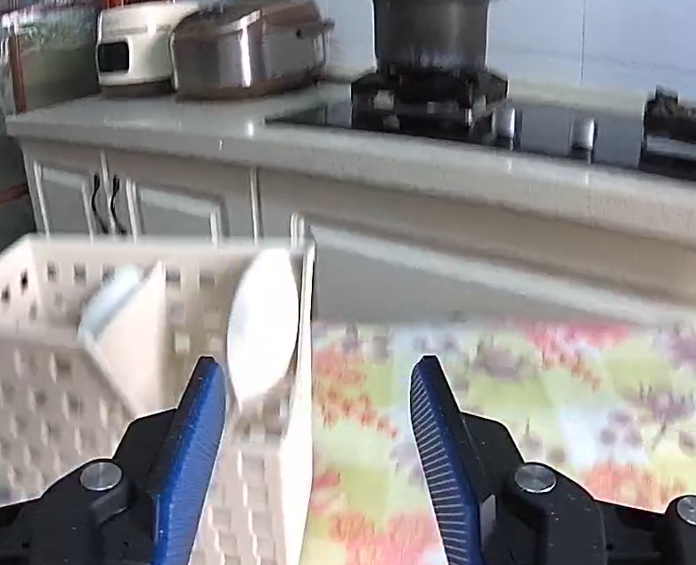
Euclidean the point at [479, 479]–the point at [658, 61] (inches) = 43.1
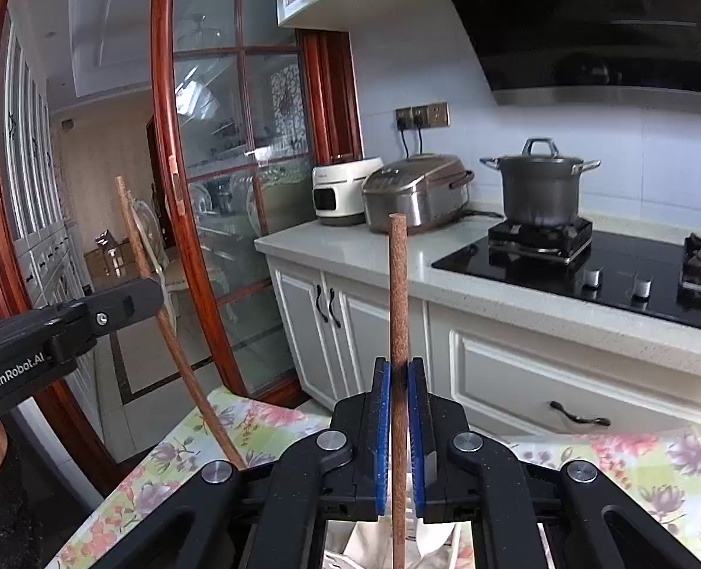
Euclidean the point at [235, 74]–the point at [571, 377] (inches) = 60.0
